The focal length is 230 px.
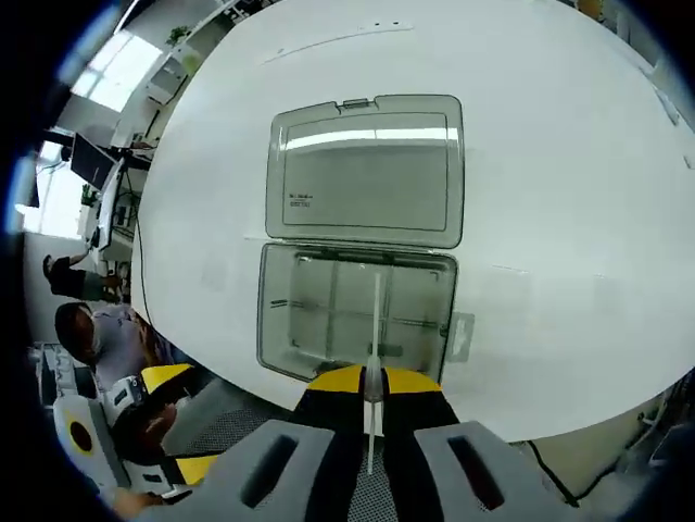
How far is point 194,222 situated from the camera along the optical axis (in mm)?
297

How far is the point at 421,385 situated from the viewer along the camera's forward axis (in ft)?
0.292

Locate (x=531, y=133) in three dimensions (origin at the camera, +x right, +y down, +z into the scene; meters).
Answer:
(0.184, -0.147, 0.172)

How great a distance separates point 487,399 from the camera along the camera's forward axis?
0.175 meters

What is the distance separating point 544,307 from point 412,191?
0.164 m

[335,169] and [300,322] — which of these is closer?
[335,169]

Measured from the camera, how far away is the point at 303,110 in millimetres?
162

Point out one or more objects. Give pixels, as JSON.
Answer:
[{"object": "thin translucent white plastic divider", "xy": [375, 326]}]

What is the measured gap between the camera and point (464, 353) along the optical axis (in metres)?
0.147

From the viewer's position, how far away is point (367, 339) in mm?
209

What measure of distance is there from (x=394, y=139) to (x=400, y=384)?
16.4 centimetres

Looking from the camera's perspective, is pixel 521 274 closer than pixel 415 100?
No

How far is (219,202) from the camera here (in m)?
0.280

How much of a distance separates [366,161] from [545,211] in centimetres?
17.8

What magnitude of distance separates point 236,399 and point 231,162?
351 millimetres

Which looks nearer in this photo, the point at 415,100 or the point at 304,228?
the point at 415,100

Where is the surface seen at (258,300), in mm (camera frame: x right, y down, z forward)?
(-96, 32, 191)

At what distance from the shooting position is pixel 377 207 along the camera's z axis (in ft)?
0.572
